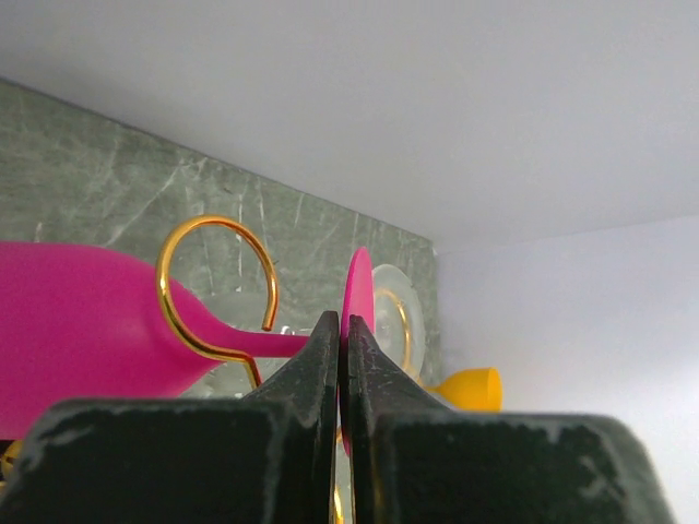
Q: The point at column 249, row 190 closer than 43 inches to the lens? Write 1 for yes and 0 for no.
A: 1
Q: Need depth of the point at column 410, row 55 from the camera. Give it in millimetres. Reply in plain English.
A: The camera sees the point at column 410, row 55 at a depth of 345 millimetres.
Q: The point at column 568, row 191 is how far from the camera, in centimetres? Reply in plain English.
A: The estimated depth of the point at column 568, row 191 from the camera is 66.4 centimetres.
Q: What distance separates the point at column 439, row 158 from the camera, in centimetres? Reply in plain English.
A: In camera coordinates, the point at column 439, row 158 has a depth of 55.0 centimetres.
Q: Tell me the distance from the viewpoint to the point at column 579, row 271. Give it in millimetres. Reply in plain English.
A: The estimated depth of the point at column 579, row 271 from the camera is 891 millimetres.
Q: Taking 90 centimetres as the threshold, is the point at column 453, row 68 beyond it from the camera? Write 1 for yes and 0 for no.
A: 0
